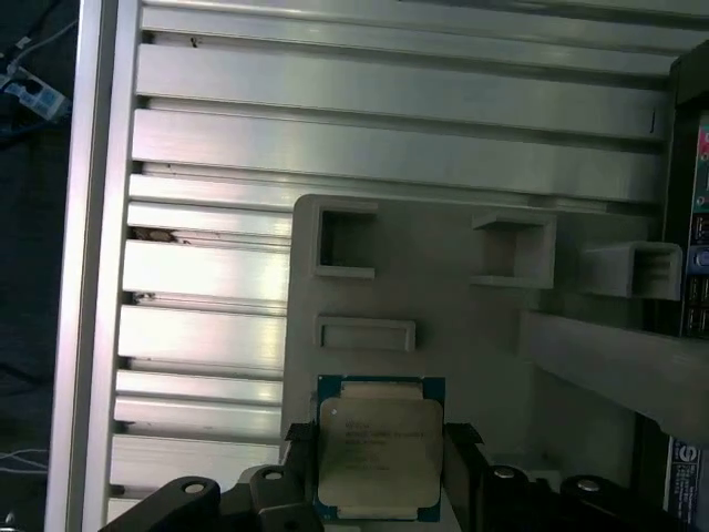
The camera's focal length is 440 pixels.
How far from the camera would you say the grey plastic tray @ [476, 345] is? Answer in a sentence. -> In this image, the depth of the grey plastic tray @ [476, 345] is roughly 26.5 centimeters.
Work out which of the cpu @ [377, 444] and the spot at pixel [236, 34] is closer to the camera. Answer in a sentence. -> Of the cpu @ [377, 444] and the spot at pixel [236, 34], the one in front from the camera's view is the cpu @ [377, 444].
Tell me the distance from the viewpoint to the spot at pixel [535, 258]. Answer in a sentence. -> Looking through the camera, the spot at pixel [535, 258] is about 23.5 centimeters away.
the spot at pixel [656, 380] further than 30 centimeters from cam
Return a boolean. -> false
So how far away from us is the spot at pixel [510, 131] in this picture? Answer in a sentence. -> The z-distance from the camera to the spot at pixel [510, 131] is 27.1 centimeters.
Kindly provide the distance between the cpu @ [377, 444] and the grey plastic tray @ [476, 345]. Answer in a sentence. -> Taking depth into account, the cpu @ [377, 444] and the grey plastic tray @ [476, 345] are 13.8 centimeters apart.
